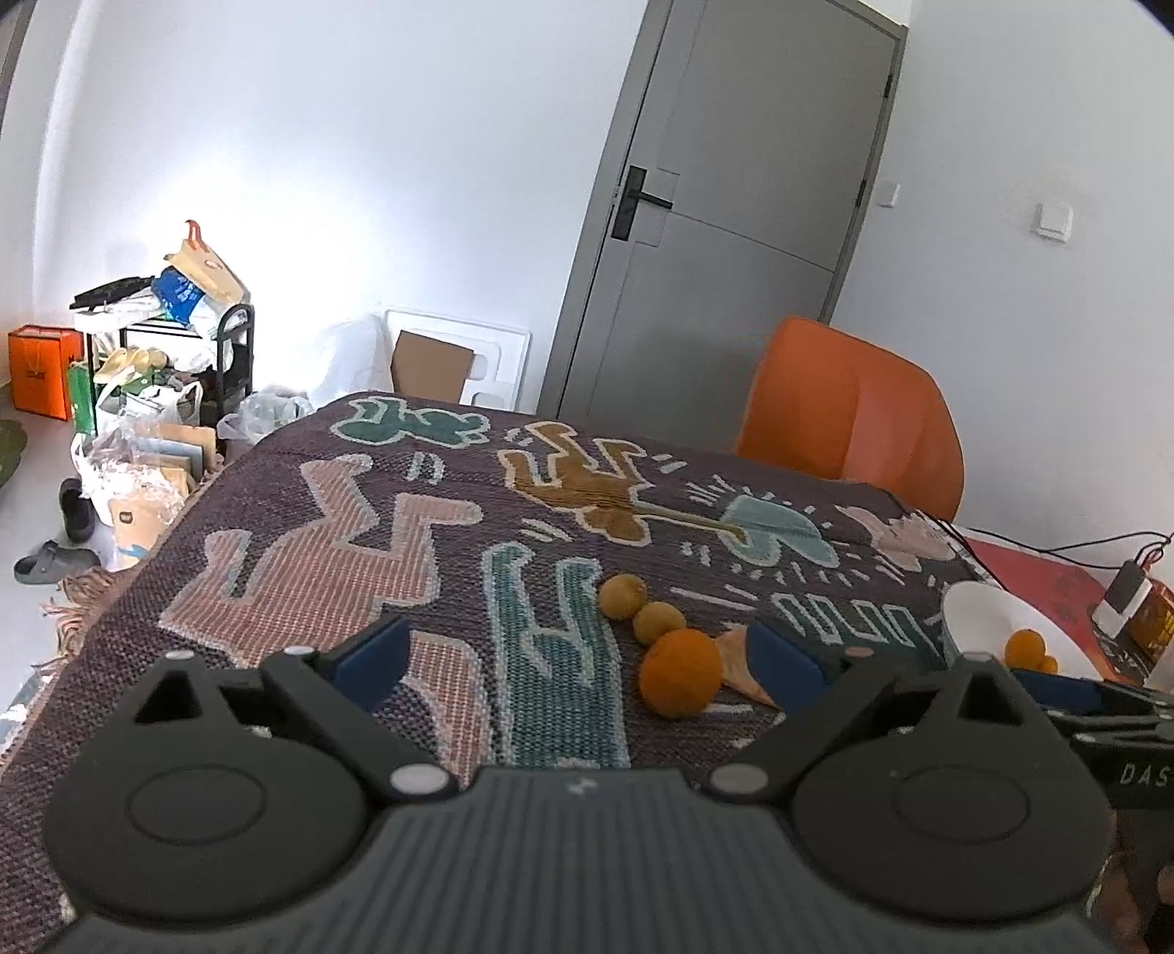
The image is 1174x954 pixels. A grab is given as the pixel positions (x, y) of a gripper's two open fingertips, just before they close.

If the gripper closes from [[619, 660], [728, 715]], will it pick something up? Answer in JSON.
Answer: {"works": true}

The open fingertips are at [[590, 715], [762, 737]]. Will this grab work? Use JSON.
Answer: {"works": false, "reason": "slips"}

